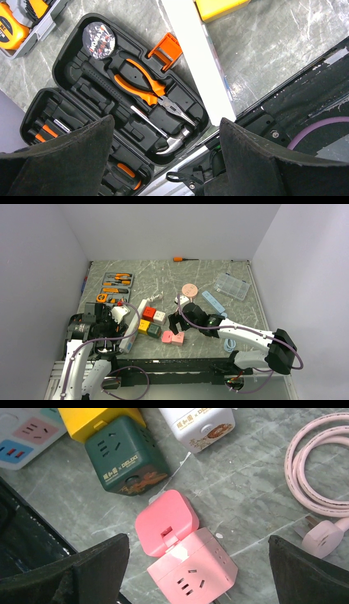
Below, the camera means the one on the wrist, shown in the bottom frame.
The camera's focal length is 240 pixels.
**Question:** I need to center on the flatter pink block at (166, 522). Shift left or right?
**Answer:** Left.

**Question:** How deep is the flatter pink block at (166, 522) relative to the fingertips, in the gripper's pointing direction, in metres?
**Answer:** 0.066 metres.

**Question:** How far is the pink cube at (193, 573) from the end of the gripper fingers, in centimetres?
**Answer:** 7.1 centimetres.

